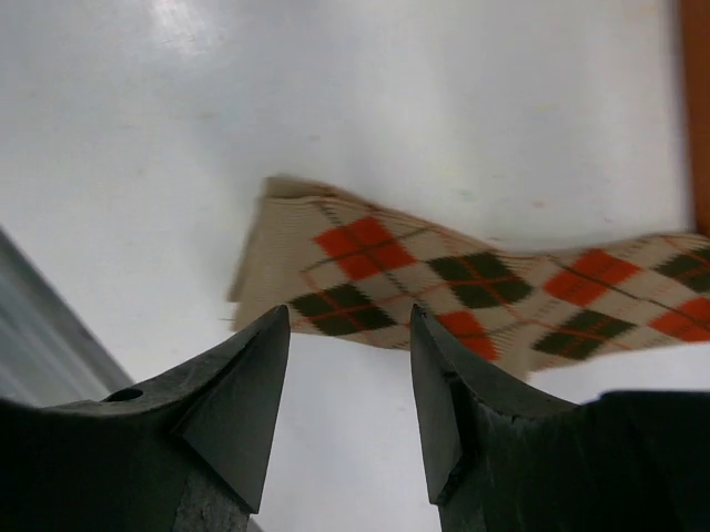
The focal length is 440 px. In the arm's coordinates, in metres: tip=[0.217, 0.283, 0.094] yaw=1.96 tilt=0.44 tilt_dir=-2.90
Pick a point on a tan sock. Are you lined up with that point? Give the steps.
Tan sock: at (444, 278)
Where the gripper would land: (344, 239)
Gap right in the image ≈ 0.052 m
Gap up in the image ≈ -0.024 m
Image right, in the arm's axes = (cos(yaw), sin(yaw)) = (cos(1.96), sin(1.96)) = (-0.379, 0.925)
Image up, in the arm's axes = (-sin(yaw), cos(yaw)) = (-0.925, -0.379)
Move = gap right × image right + gap up × image up = 0.052 × (-0.379, 0.925) + (-0.024) × (-0.925, -0.379) = (0.002, 0.057) m
Target = tip + move = (0.217, 0.283) + (0.002, 0.057) = (0.219, 0.340) m
Length of the move = √(0.002² + 0.057²) = 0.057 m
Lined up (within 0.02 m)? 0.057 ≥ 0.02, so no
